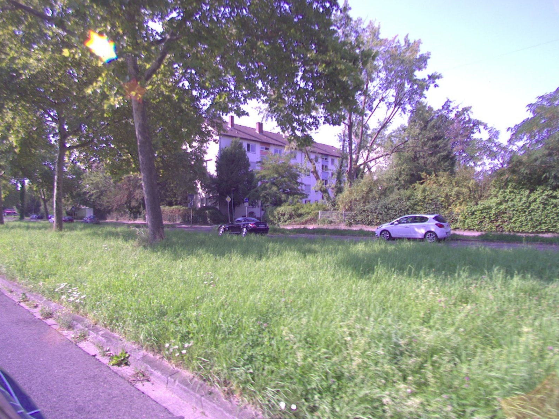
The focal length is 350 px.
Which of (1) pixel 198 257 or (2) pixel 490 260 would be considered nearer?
(2) pixel 490 260

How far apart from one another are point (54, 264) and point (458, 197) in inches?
934

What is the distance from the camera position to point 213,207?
5014 centimetres

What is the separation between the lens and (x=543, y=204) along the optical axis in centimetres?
2003

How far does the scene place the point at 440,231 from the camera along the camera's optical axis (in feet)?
57.7

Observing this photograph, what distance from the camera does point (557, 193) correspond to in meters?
19.9

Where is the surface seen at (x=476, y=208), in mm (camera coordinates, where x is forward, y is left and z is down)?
(22346, -12621, -26)

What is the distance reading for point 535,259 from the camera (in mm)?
5873

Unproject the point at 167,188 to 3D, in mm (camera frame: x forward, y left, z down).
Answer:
(52895, 17055, -3187)

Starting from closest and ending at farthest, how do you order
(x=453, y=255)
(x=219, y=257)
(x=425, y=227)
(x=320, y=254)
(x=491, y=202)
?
(x=453, y=255) → (x=219, y=257) → (x=320, y=254) → (x=425, y=227) → (x=491, y=202)

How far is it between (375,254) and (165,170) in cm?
3979

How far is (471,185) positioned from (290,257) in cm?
1981

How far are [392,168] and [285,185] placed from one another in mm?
12550

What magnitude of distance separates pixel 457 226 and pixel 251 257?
19.2 meters

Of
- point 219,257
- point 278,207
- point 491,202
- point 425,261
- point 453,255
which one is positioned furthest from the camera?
point 278,207

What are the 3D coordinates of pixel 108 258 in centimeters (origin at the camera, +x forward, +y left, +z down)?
(850, 416, 115)

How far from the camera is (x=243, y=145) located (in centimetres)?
5276

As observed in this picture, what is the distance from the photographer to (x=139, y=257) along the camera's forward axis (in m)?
8.89

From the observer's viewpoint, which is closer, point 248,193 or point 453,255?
point 453,255

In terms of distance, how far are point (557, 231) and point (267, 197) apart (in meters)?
24.8

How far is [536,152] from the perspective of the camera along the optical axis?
60.5 ft

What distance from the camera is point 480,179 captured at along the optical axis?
2358 centimetres

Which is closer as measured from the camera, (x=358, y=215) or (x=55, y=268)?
(x=55, y=268)
